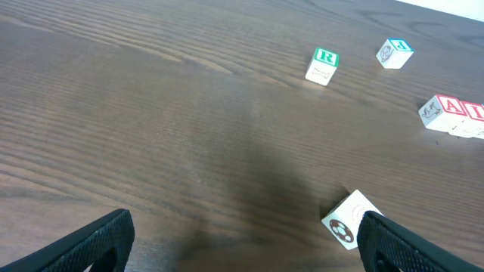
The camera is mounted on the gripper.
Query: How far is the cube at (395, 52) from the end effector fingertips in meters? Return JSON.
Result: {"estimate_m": 0.354}
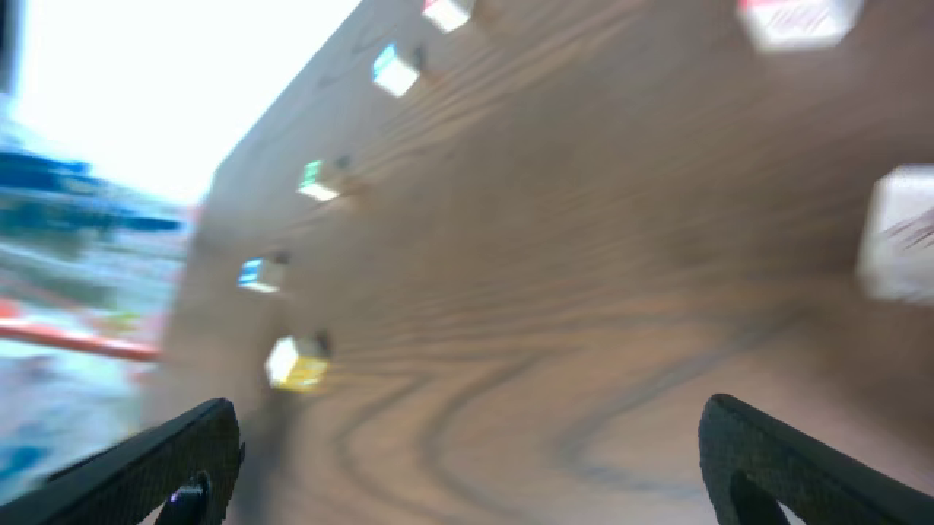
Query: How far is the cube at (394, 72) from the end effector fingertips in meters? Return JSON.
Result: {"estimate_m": 0.394}
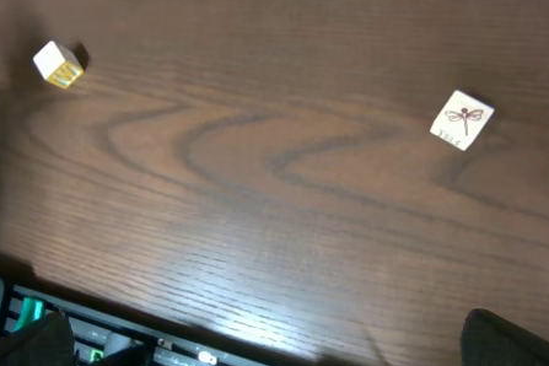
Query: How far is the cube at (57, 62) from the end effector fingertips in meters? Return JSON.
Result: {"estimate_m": 0.407}
